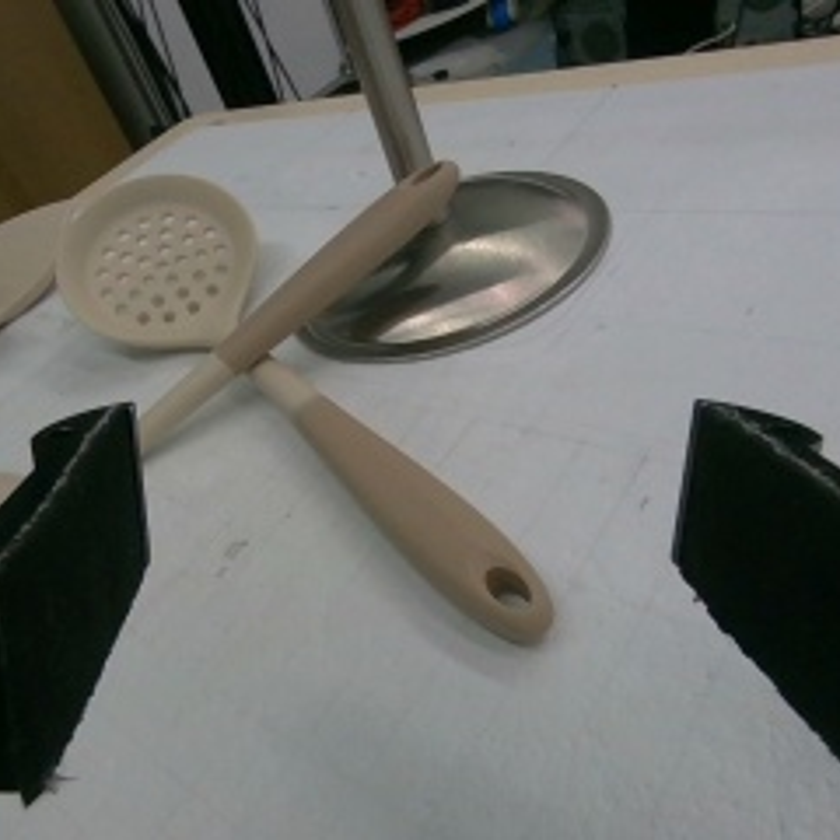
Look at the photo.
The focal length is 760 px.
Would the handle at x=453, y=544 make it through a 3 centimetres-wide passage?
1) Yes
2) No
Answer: 1
